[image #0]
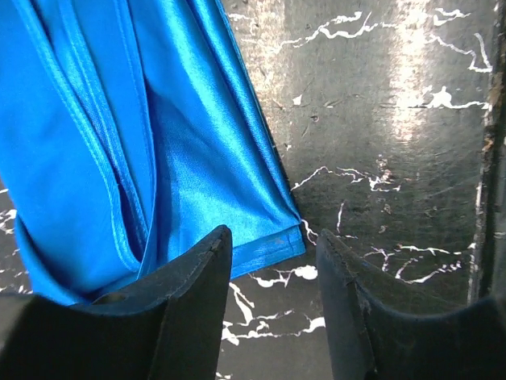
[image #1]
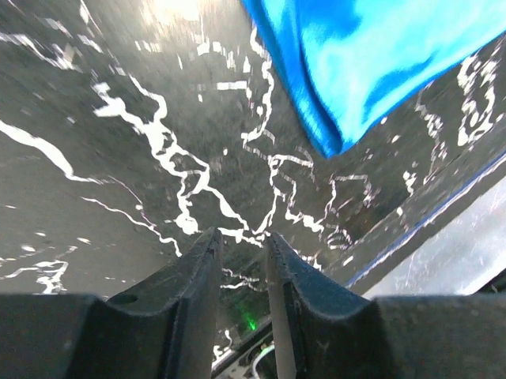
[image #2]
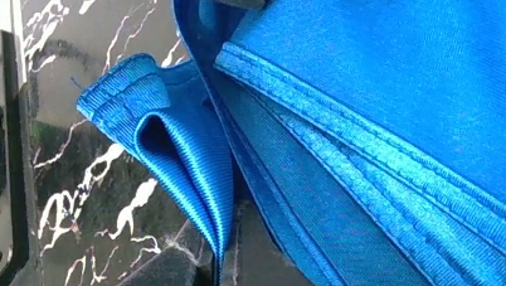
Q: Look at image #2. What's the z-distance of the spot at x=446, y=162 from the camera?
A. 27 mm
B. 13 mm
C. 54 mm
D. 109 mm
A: D
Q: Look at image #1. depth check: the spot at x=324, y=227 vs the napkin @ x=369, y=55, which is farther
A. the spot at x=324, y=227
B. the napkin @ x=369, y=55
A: A
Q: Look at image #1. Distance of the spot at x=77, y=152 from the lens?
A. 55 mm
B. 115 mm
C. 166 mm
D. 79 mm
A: C
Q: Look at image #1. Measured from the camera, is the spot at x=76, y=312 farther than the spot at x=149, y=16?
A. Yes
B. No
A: B
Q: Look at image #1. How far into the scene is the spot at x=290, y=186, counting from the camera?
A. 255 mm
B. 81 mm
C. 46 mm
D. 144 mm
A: A
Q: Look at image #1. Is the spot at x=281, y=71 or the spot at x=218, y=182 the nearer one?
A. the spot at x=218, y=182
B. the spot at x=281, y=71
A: B
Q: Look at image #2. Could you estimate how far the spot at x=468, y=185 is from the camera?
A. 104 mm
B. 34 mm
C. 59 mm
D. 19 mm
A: A
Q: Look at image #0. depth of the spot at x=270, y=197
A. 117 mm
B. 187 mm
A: B
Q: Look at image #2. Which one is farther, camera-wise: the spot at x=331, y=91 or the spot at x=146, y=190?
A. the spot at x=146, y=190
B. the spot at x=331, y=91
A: A
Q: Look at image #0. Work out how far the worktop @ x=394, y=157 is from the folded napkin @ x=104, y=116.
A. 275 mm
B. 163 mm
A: B
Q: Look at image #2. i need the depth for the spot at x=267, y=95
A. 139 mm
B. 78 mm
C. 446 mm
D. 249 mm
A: A
